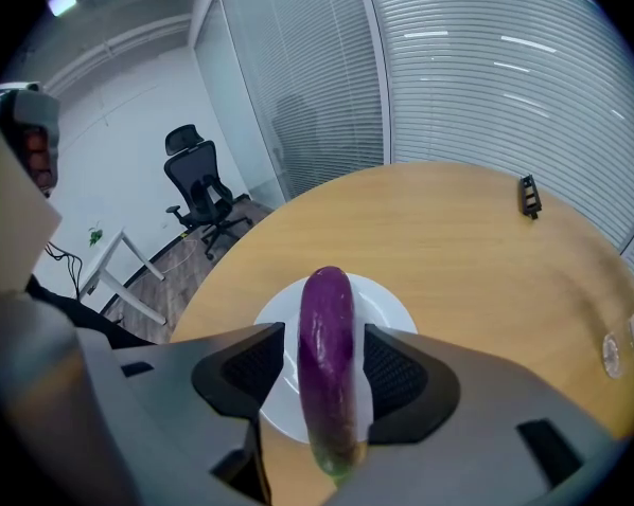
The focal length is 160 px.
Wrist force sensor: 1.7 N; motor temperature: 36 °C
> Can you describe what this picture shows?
A gripper is around a purple eggplant above a white plate on a round wooden table, with an office chair and window blinds in the background.
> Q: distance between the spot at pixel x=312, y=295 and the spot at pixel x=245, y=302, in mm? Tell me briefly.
Roughly 123 millimeters.
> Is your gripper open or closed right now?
It is partly open, with its fingers on either side of an object.
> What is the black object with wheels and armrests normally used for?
Sitting on
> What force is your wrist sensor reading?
1.7 N
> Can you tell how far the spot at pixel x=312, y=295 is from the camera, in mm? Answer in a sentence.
The depth is 107 millimeters.
